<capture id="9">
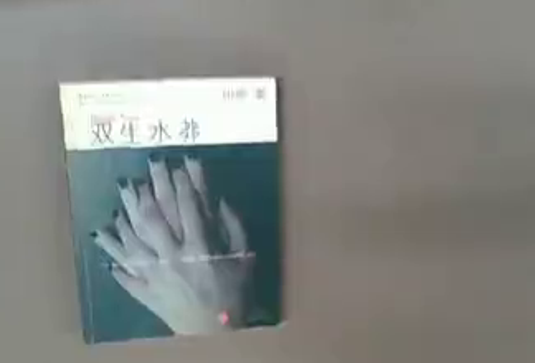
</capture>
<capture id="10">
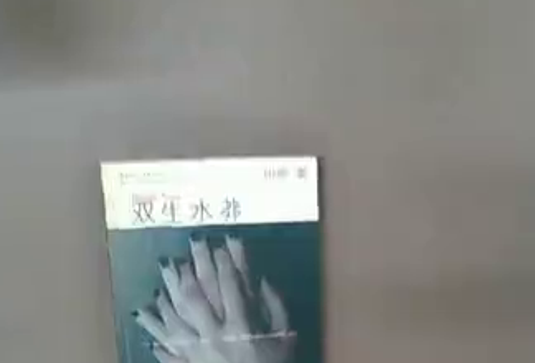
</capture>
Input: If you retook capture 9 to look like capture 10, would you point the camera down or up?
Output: Up.
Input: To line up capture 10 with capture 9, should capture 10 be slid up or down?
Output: Up.
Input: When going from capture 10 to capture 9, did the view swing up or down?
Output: Down.
